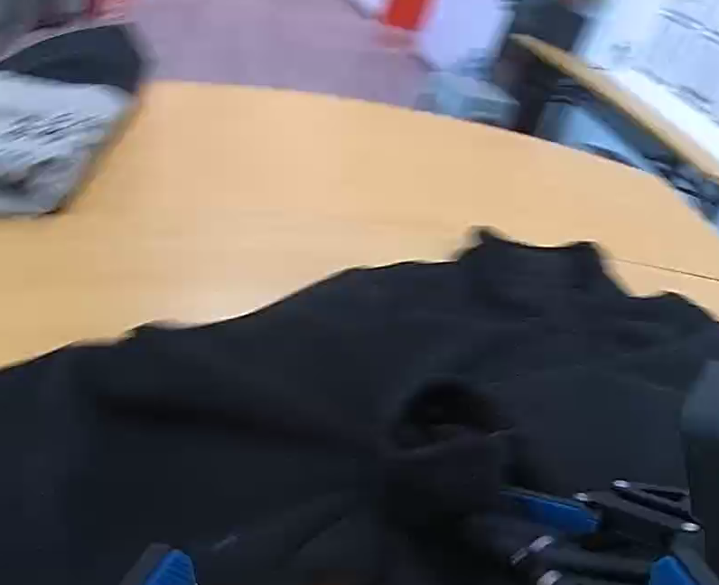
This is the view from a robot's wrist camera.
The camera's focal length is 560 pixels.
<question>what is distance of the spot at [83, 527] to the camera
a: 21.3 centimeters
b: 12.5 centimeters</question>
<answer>a: 21.3 centimeters</answer>
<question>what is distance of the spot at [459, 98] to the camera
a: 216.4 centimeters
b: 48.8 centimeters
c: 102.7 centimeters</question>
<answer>a: 216.4 centimeters</answer>
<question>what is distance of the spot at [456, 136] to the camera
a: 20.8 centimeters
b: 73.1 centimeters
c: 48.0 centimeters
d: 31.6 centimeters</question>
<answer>b: 73.1 centimeters</answer>
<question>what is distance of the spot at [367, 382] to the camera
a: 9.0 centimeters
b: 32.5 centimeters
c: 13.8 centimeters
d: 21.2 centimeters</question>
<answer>b: 32.5 centimeters</answer>
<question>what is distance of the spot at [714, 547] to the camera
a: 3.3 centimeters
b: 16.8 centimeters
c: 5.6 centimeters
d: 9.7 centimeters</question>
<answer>b: 16.8 centimeters</answer>
